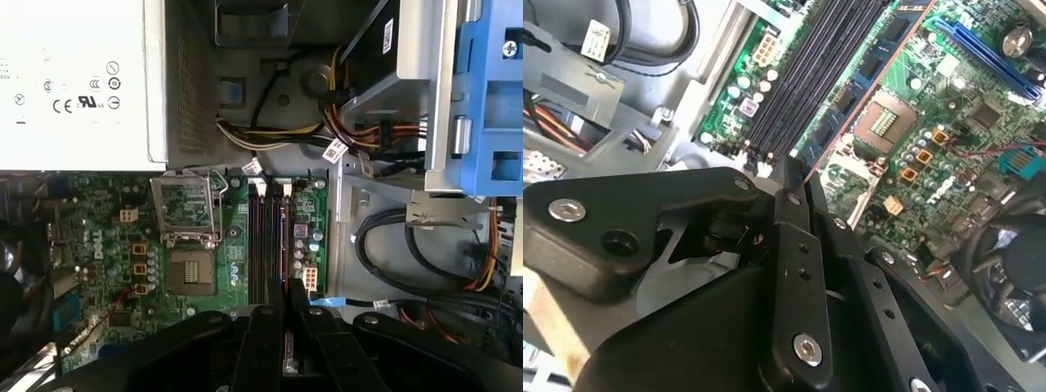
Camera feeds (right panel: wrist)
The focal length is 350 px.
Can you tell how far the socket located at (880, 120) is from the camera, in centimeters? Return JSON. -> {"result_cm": 26.7}
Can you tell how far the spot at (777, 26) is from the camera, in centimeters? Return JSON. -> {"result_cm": 21.1}
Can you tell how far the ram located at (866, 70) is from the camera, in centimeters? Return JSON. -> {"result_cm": 15.2}
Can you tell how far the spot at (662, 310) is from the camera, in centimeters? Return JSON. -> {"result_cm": 6.6}
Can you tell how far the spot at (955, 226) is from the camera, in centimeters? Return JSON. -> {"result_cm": 32.0}
